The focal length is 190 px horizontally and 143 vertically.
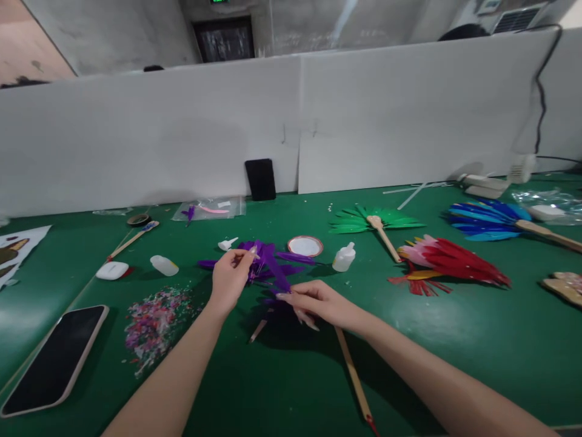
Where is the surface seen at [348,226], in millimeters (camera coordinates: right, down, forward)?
(135, 25, 490)

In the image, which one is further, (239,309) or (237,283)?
(239,309)

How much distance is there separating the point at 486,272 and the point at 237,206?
561 mm

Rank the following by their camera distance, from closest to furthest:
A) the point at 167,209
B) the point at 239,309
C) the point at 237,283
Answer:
the point at 237,283 → the point at 239,309 → the point at 167,209

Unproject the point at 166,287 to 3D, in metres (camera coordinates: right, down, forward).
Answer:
(-0.243, 0.179, 0.347)

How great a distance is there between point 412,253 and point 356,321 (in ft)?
0.79

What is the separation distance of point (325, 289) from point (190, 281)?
26.5cm

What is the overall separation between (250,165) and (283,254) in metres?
0.33

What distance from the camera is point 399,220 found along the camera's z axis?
1.668ft

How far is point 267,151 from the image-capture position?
500 millimetres

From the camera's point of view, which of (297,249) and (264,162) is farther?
(264,162)

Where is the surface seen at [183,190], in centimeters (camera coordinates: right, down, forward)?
(-35.4, -12.0, 58.3)

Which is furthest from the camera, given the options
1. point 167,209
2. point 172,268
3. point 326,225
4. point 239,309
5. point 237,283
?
point 167,209

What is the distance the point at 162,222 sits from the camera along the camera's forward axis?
1.695 ft

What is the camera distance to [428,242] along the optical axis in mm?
423

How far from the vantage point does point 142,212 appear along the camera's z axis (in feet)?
1.85

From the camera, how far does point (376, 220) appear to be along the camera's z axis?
1.618ft

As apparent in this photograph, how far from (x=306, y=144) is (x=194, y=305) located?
1.753 ft

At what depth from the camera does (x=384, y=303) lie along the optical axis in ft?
1.10

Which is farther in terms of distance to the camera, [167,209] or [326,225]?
[167,209]

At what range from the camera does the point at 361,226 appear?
491 mm

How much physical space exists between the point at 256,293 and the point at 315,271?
0.408 feet

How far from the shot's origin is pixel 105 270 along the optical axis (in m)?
0.36
